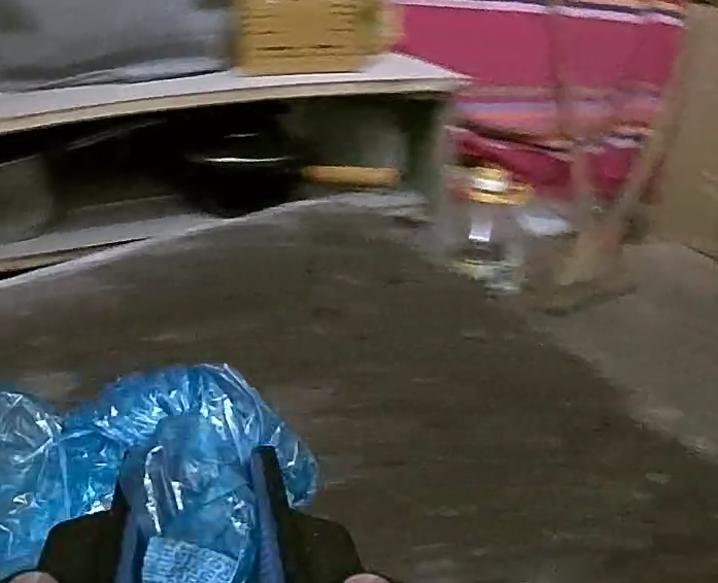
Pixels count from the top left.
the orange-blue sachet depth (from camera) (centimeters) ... Not in the image
camera-to-low shelf at 157,153 distance (centimeters) ... 89
the woven box depth from viewpoint (centimeters) ... 77
